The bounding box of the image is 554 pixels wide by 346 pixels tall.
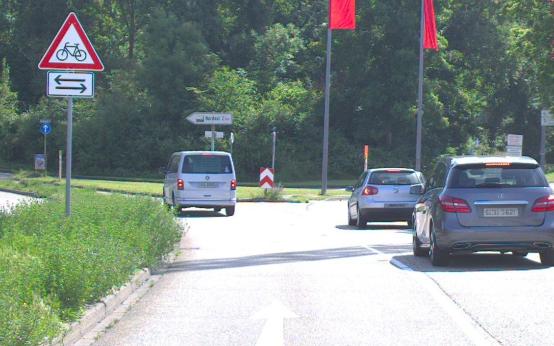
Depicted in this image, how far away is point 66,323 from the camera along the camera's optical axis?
1375 centimetres

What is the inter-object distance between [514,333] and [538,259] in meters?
6.58

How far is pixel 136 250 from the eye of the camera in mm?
19742

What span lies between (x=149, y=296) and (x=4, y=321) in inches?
275

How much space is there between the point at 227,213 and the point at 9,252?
30.6m

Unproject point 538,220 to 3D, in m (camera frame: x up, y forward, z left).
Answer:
(-0.63, 21.97, -3.44)

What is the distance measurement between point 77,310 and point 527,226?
9.48m

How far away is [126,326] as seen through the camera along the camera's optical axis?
54.0 ft

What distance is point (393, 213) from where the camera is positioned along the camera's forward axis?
39.7 metres

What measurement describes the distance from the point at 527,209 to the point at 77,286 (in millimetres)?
9454

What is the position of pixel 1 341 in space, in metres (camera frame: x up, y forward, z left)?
(-1.02, 10.29, 1.67)

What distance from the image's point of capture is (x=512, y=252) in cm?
2186

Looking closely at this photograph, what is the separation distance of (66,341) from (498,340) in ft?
12.8

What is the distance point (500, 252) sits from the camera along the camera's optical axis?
71.8ft

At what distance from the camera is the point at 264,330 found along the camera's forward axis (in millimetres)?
15977

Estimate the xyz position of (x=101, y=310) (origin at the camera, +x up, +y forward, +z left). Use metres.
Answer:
(-1.16, 14.19, 1.47)

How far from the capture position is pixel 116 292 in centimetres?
1503

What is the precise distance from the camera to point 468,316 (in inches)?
673
